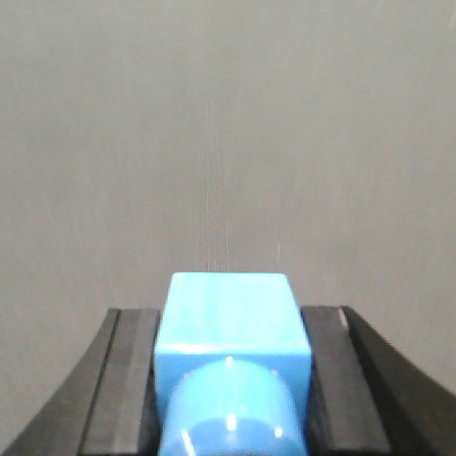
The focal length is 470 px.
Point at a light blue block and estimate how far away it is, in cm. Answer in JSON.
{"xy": [241, 316], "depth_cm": 10.3}
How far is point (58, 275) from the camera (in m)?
0.343
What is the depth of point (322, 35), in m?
0.597
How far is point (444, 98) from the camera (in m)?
0.504
